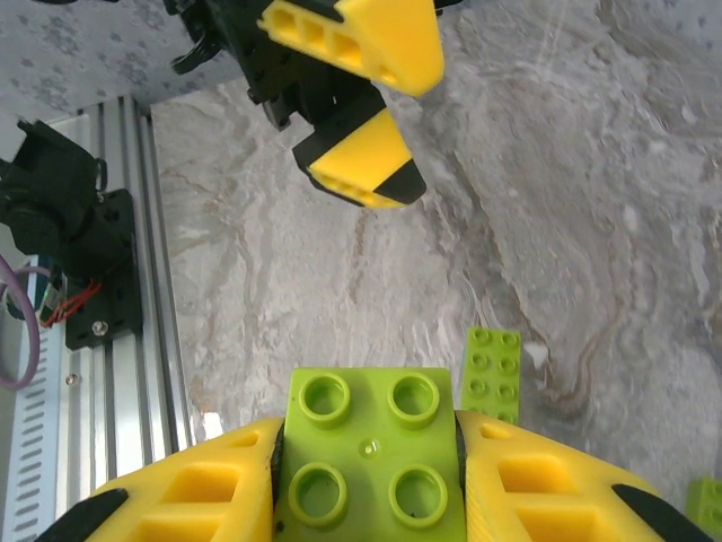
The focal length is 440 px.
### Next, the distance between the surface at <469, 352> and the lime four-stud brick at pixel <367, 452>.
That's roughly 194 millimeters.

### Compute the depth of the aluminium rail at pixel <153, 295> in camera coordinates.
About 445 millimeters.

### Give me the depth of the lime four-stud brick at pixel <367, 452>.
Its depth is about 81 millimeters.

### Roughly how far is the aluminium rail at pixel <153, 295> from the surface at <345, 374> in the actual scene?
It's about 414 millimeters.

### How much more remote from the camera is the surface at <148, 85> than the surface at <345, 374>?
560 millimeters, approximately.

